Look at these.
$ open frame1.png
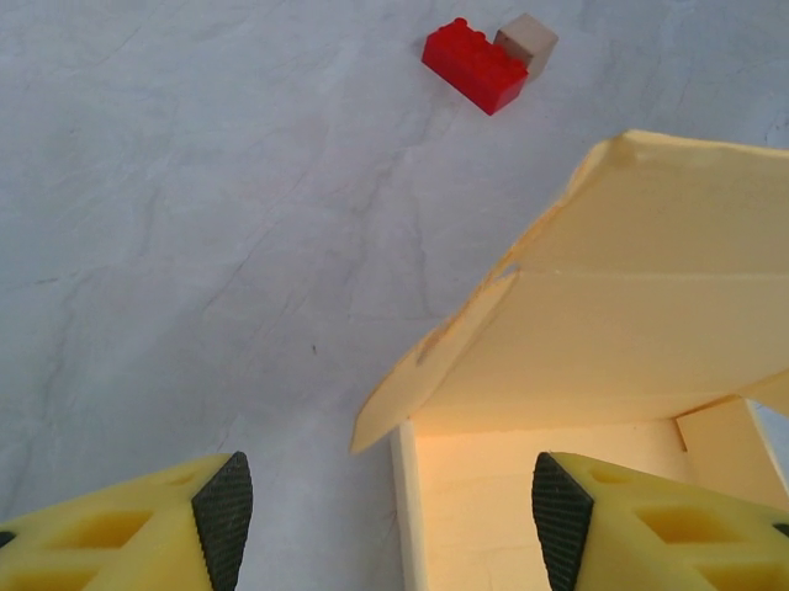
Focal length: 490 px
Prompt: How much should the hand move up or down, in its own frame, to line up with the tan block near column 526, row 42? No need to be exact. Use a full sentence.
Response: The up/down move of the end effector in its own frame that lines it up with the tan block near column 526, row 42 is 0.08m up.

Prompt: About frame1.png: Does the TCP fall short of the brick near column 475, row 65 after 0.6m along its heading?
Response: No

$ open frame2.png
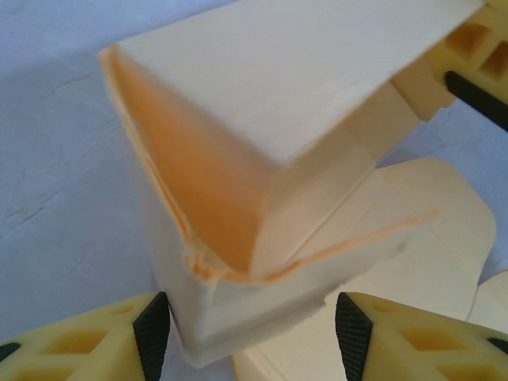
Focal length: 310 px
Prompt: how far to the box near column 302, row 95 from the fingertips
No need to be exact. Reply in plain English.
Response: Distance from the fingertips to the box near column 302, row 95: 0.07m.

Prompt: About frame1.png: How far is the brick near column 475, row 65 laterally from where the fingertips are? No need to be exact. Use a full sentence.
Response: The horizontal offset in the image from the tool tip to the brick near column 475, row 65 is 0.06m right.

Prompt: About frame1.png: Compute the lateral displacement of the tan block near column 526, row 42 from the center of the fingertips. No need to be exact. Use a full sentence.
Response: For the fingers to line up with the tan block near column 526, row 42, the hand should shift 0.09m right.

